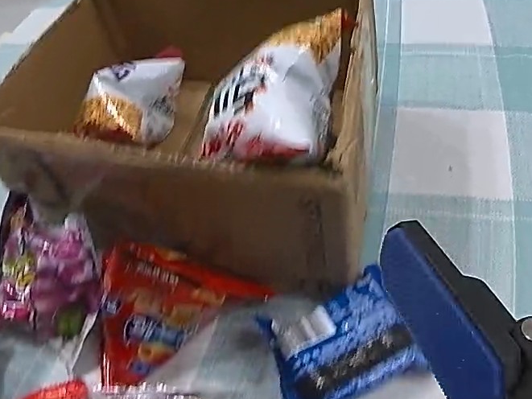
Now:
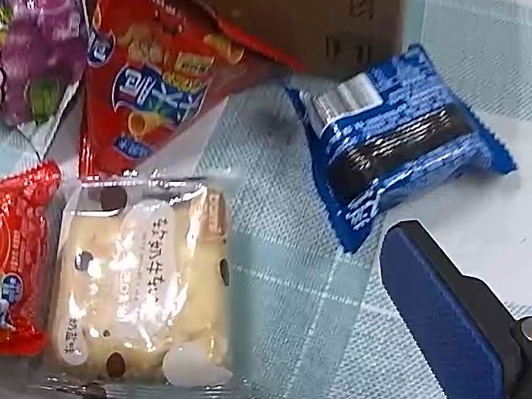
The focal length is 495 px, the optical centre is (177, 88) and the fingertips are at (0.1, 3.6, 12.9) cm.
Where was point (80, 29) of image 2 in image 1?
[94, 273]
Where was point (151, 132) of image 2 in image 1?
[157, 357]
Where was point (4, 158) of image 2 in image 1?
[39, 367]
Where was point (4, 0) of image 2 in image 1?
[28, 248]
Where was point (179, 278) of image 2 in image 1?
out of view
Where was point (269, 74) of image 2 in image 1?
[249, 301]
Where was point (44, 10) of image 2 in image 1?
[63, 261]
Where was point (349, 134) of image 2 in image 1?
[308, 361]
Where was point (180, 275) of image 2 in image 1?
out of view
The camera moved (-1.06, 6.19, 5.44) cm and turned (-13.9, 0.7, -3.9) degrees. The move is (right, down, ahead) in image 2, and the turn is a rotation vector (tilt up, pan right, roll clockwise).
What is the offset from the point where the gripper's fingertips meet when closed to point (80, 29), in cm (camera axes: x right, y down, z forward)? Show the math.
In image 1: (94, 273)
Lens distortion: too large to triangulate
Depth by eye ≈ 22.3 cm
Right of the camera = (x − centre x) × depth / focal length = (80 − 177) × 22.3 / 495 = -4.4 cm
Down from the camera = (y − centre y) × depth / focal length = (29 − 88) × 22.3 / 495 = -2.7 cm
Offset = (right, down, depth) − fingertips = (-4.4, -2.7, 22.3) − (0.1, 3.6, 12.9) = (-4.5, -6.3, 9.4) cm
Between the fingers? no
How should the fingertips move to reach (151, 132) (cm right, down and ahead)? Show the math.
In image 1: (157, 357)
Lens distortion: too large to triangulate
Depth by eye ≈ 20.3 cm
Right of the camera = (x − centre x) × depth / focal length = (151 − 177) × 20.3 / 495 = -1.1 cm
Down from the camera = (y − centre y) × depth / focal length = (132 − 88) × 20.3 / 495 = 1.8 cm
Offset = (right, down, depth) − fingertips = (-1.1, 1.8, 20.3) − (0.1, 3.6, 12.9) = (-1.2, -1.8, 7.4) cm
Between the fingers? no
